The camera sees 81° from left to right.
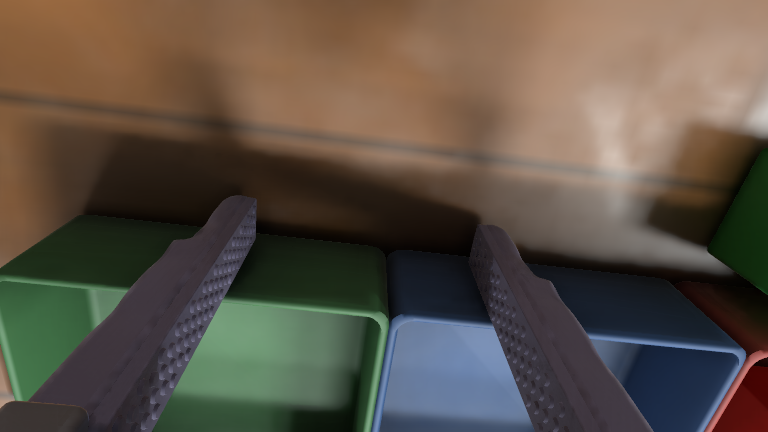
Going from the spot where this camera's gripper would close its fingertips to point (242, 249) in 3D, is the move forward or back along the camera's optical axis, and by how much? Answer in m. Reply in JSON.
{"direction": "back", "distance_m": 0.022}

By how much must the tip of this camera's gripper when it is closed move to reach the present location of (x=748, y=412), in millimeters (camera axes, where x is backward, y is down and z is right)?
(-19, 76, 158)

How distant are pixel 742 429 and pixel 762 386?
0.066 ft

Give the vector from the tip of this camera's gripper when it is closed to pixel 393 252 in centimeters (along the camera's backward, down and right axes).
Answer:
(-0.8, 0.9, 1.0)

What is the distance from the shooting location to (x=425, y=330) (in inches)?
7.59

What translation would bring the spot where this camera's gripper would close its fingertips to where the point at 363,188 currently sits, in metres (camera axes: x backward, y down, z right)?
(-0.001, -0.016, -0.001)

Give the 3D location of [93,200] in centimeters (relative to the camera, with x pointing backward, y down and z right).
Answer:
(-16.9, -0.6, -10.9)

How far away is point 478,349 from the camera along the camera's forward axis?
0.648ft

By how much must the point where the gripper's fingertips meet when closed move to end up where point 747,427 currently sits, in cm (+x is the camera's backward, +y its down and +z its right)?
(-1.9, 8.2, 15.8)

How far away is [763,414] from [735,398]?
0.044ft

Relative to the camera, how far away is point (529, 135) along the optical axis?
162mm

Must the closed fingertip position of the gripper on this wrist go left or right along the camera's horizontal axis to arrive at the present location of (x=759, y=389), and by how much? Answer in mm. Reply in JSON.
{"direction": "right", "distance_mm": 163}

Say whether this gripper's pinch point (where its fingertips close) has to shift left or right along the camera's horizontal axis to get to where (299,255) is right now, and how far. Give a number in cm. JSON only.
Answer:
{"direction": "left", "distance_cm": 2.4}

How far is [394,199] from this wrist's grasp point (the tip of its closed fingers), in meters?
0.016

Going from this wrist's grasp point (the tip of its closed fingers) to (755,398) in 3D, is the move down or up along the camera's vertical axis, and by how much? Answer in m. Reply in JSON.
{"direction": "down", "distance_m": 0.069}

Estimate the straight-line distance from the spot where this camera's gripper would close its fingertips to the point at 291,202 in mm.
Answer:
31

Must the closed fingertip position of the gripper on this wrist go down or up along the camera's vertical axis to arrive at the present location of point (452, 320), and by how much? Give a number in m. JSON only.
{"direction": "down", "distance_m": 0.027}

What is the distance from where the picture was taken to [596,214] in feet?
0.575

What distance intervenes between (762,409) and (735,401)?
0.013 m

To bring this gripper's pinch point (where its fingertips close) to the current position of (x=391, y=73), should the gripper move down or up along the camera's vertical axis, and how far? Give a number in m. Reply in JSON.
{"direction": "up", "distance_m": 0.054}
